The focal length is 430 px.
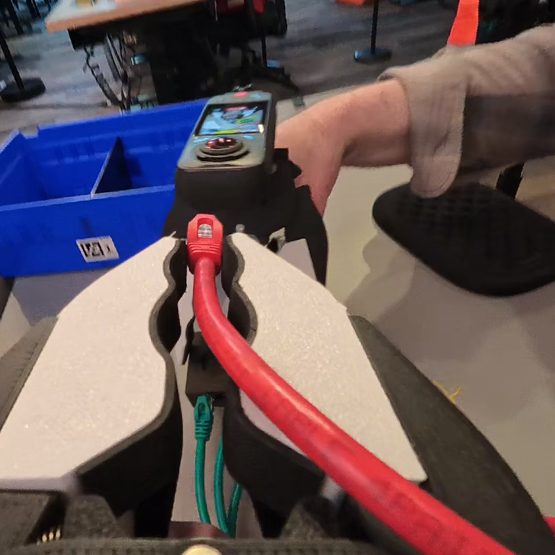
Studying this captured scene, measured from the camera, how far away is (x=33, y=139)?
0.545 metres

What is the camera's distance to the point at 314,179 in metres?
0.323

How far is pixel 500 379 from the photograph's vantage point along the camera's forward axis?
35.9 cm

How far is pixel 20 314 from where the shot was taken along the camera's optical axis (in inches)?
16.77

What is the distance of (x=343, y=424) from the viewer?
2.90 inches

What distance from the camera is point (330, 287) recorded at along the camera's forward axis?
43.8cm

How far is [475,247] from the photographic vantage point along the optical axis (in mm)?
442

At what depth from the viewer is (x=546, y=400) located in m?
0.345

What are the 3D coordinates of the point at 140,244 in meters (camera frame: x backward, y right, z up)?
(-0.452, -0.154, 0.036)

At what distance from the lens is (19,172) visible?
0.529 meters
